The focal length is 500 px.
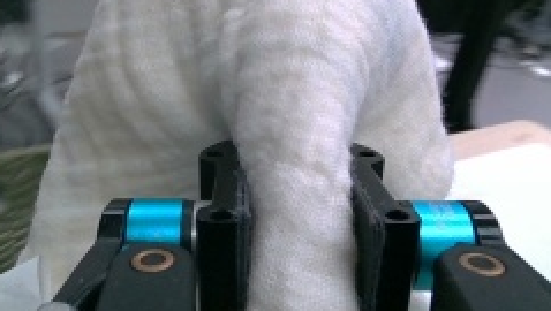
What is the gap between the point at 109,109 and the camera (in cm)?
14.0

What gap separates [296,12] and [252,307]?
0.058 metres

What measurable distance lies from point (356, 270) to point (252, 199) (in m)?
0.023

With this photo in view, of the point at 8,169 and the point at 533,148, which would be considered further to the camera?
the point at 533,148

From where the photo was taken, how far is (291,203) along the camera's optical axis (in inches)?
3.57

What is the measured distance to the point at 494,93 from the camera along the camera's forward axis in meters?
2.605

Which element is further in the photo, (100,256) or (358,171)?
(358,171)

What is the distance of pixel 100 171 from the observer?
0.503ft

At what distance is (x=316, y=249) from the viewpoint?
8.7 cm

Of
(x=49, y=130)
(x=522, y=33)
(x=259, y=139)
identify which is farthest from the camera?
(x=522, y=33)

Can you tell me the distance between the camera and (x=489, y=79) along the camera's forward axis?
2.767 m

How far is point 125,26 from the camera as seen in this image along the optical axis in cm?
13.9

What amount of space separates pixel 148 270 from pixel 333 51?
5.8cm

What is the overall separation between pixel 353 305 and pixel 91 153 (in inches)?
3.99

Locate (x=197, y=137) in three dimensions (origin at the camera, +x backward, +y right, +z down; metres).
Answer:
(-0.135, -0.022, -0.005)

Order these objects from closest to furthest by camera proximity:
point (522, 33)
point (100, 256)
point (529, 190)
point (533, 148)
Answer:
1. point (100, 256)
2. point (529, 190)
3. point (533, 148)
4. point (522, 33)

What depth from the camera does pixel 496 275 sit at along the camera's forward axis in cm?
6.9

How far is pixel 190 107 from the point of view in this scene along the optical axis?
129 millimetres

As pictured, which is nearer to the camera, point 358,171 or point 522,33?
point 358,171

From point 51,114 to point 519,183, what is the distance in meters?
1.504

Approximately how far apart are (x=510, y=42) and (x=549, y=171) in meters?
3.085

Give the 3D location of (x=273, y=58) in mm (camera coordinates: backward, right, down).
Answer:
(-100, -1, -19)

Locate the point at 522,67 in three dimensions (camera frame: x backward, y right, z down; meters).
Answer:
(-3.000, 1.419, -0.507)
